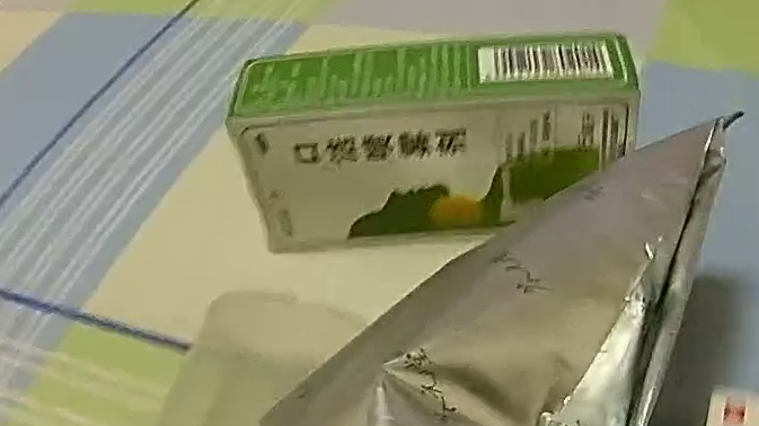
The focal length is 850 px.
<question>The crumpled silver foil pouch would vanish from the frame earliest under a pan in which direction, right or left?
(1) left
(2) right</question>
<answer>(1)</answer>
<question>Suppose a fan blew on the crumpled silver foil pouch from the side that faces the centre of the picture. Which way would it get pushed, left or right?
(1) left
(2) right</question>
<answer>(2)</answer>
